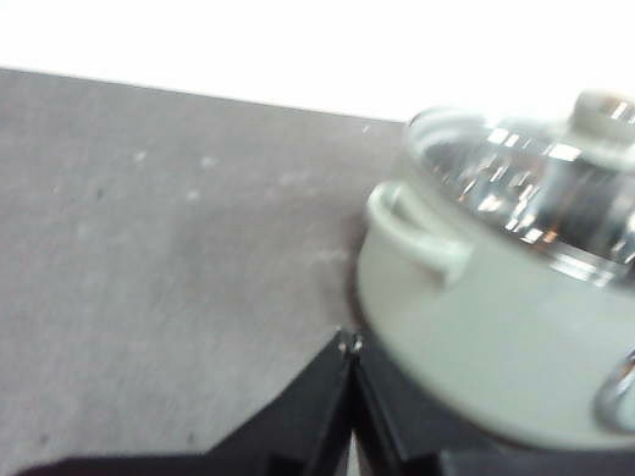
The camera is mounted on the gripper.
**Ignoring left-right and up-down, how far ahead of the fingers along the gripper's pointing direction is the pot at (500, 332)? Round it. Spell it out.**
fifteen centimetres

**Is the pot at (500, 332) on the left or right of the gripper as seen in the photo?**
right

